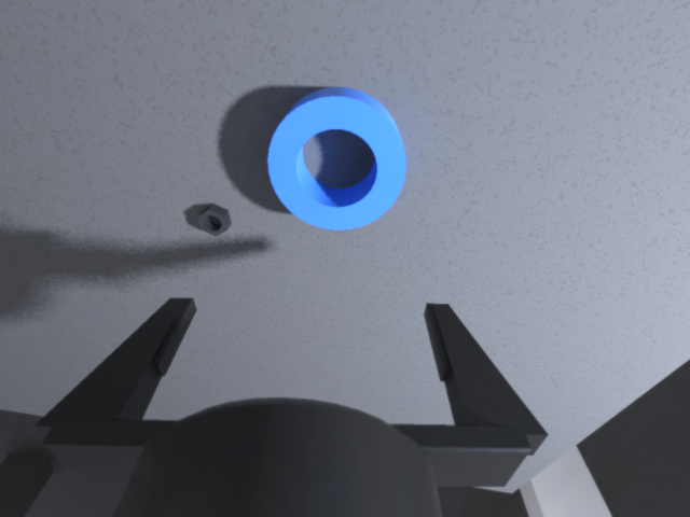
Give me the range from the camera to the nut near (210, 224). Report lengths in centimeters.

17.3 cm

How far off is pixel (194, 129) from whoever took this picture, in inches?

5.9 in

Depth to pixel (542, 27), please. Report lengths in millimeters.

125 mm

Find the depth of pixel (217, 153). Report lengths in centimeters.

15.5 cm

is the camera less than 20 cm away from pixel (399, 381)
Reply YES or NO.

NO

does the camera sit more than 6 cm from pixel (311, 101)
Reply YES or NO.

YES

